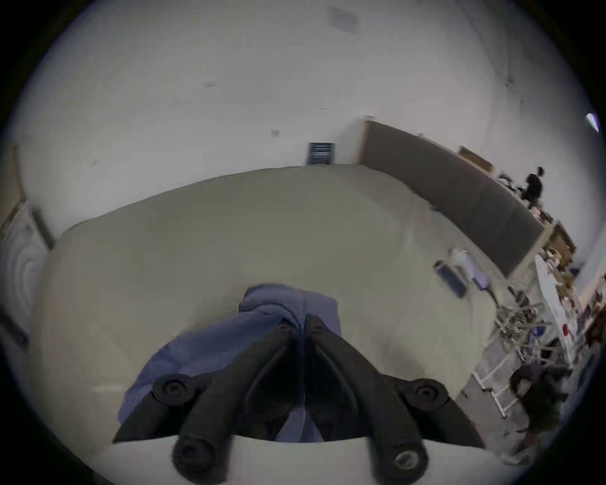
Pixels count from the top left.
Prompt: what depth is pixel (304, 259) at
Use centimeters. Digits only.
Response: 44.2

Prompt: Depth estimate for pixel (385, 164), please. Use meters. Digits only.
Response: 0.897

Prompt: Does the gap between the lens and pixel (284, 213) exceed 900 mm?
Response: No.

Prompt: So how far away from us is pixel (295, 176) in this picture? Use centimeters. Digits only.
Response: 82.2

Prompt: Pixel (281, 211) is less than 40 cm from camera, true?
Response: No.

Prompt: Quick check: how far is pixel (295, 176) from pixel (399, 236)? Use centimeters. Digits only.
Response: 54.0

